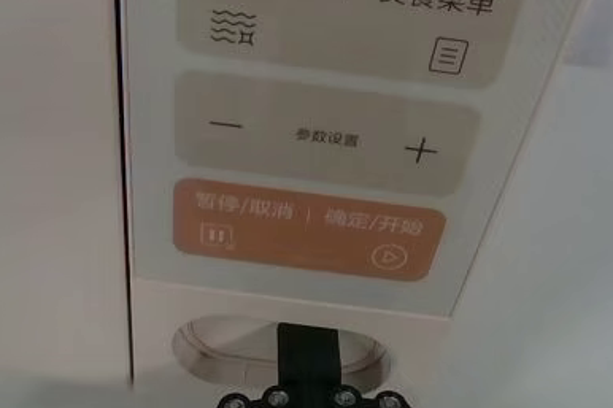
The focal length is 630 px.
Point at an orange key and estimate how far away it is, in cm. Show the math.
Pixel: (308, 232)
Edges: (174, 214), (437, 247)
Span in the image = √((437 - 174)² + (247 - 214)²) = 265 px
Physical span ≈ 5.8 cm
Depth = focal length × physical span / span in the image = 630 × 5.8 / 265 = 13.8 cm
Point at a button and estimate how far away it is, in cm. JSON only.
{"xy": [245, 343], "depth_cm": 16.5}
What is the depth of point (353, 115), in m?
0.119
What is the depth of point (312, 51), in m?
0.112
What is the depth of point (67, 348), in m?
0.171
